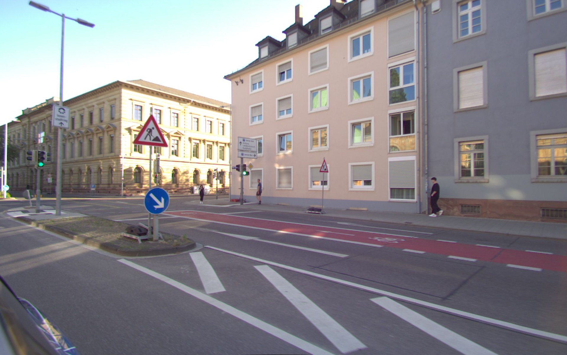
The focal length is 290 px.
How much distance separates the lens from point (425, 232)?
9.87m

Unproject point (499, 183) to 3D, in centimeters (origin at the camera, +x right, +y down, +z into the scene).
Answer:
(994, 29, 1326)

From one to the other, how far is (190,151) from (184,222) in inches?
1717

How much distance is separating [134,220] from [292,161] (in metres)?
12.4

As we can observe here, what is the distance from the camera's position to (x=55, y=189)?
54559 mm

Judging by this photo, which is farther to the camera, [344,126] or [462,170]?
[344,126]

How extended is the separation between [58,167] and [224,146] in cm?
3094

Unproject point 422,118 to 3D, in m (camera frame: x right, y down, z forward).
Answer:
(7.61, -2.99, 15.66)

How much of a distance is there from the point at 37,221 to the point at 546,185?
1979 centimetres

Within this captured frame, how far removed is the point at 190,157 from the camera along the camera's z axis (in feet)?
174

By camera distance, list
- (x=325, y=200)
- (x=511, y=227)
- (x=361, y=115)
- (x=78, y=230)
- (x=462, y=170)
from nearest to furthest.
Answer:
1. (x=78, y=230)
2. (x=511, y=227)
3. (x=462, y=170)
4. (x=361, y=115)
5. (x=325, y=200)

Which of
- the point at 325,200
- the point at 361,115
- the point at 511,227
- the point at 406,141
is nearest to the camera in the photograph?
the point at 511,227

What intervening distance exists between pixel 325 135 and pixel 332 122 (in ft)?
13.0

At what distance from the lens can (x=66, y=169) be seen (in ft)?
176

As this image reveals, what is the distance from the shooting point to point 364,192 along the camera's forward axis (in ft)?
58.6

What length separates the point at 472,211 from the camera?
45.8 ft

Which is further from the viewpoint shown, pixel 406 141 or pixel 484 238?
pixel 406 141

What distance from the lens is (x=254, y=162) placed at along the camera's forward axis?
24.7 metres

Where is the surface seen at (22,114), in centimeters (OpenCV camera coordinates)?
(-5660, -1321, 6508)

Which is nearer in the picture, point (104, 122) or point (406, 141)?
point (406, 141)

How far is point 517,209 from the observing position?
12796 mm

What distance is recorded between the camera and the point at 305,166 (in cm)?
2102

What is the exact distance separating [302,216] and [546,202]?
10.3m
